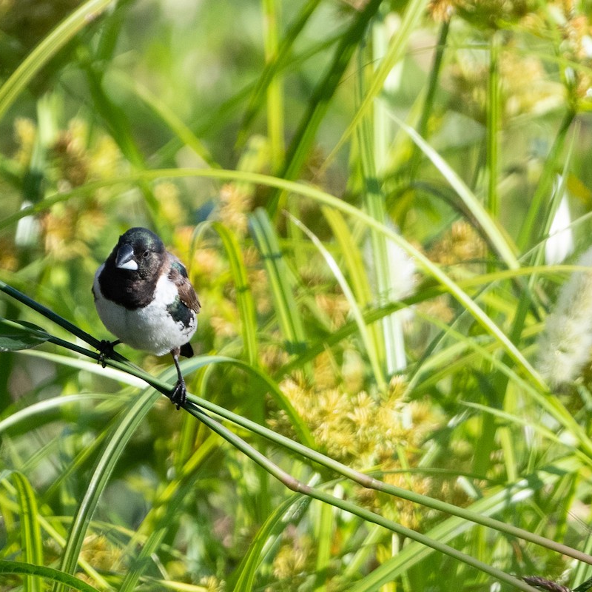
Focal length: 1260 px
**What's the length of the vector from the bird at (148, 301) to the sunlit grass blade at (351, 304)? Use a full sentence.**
The 3D distance between the bird at (148, 301) and the sunlit grass blade at (351, 304) comes to 3.9 inches.

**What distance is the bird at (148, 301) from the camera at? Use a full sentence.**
The range from the camera to the bird at (148, 301) is 24.2 inches.

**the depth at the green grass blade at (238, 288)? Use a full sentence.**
The green grass blade at (238, 288) lies at roughly 24.4 inches from the camera.

